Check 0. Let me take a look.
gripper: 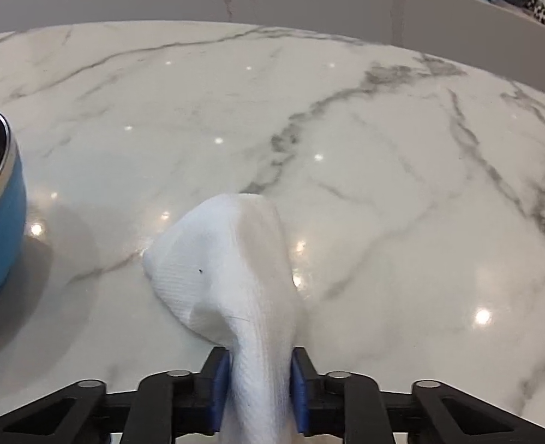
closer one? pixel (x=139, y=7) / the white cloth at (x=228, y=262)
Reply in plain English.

Of pixel (x=139, y=7) and the white cloth at (x=228, y=262), the camera is closer to the white cloth at (x=228, y=262).

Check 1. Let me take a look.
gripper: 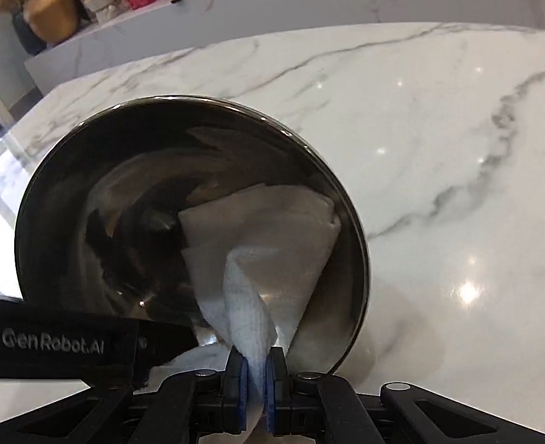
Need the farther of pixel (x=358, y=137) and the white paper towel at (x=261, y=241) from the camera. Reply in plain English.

Comparing pixel (x=358, y=137) with the white paper towel at (x=261, y=241), the object at greater depth is pixel (x=358, y=137).

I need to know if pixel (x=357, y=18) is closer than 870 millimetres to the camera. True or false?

False.

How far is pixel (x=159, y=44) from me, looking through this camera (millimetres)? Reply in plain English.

Pixel (x=159, y=44) appears at a camera distance of 1647 millimetres.

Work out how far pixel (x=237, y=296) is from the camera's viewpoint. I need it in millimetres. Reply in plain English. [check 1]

From the lens, pixel (x=237, y=296) is about 138 millimetres away.

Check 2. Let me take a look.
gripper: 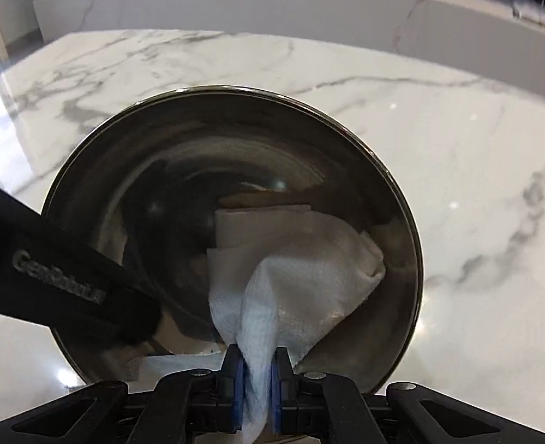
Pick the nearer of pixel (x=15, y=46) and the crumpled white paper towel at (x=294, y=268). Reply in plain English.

Looking at pixel (x=15, y=46) and the crumpled white paper towel at (x=294, y=268), the camera sits closer to the crumpled white paper towel at (x=294, y=268).

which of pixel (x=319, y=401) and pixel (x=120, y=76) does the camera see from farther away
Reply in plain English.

Of pixel (x=319, y=401) and pixel (x=120, y=76), the more distant from the viewpoint is pixel (x=120, y=76).

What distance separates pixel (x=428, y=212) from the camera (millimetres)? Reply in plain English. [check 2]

The scene depth at pixel (x=428, y=212) is 248 millimetres.

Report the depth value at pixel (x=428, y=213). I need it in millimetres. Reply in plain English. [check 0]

Pixel (x=428, y=213) sits 237 millimetres from the camera.

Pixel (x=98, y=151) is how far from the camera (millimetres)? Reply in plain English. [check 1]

The distance from the camera to pixel (x=98, y=151) is 116 millimetres.

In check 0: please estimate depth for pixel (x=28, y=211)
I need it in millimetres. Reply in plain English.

Pixel (x=28, y=211) lies at roughly 220 millimetres from the camera.

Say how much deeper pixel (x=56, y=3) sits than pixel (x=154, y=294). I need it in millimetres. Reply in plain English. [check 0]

Along the optical axis, pixel (x=56, y=3) is offset behind pixel (x=154, y=294) by 1057 millimetres.

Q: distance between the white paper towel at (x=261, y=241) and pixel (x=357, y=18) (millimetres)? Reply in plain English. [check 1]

Measured point to point, the white paper towel at (x=261, y=241) and pixel (x=357, y=18) are 1363 millimetres apart.

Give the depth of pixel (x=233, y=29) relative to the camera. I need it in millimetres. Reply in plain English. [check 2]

The z-distance from the camera to pixel (x=233, y=29) is 1492 millimetres.

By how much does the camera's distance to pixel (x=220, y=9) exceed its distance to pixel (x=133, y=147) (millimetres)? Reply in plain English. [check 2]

The range offset of pixel (x=220, y=9) beyond pixel (x=133, y=147) is 1346 millimetres.

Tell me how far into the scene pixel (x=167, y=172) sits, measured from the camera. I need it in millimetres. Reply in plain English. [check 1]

The camera sees pixel (x=167, y=172) at a depth of 132 millimetres.

